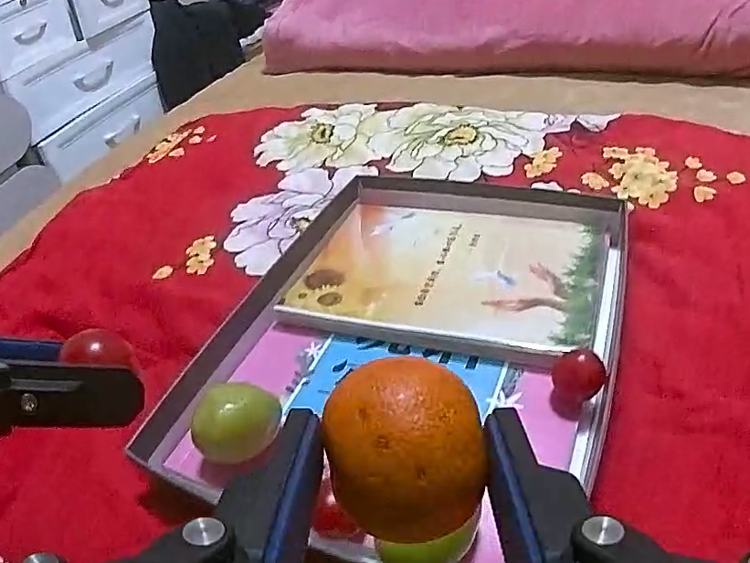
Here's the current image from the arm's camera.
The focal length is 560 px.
- If the camera may only move in a straight line, which of the tomato at <94, 347> or the orange at <399, 425> is the shorter trip to bump?
- the orange
- To tow the tomato at <94, 347> closer to the centre of the photo, which side of it should the rope be tied to, right or left?
- right
- In image coordinates where x increases rightward, what sign, negative or positive, does the horizontal displacement from the orange at <399, 425> to the tomato at <94, 347> have?
- negative
- Would it be accurate to say the tomato at <94, 347> is farther from the camera than the orange at <399, 425>?
- yes
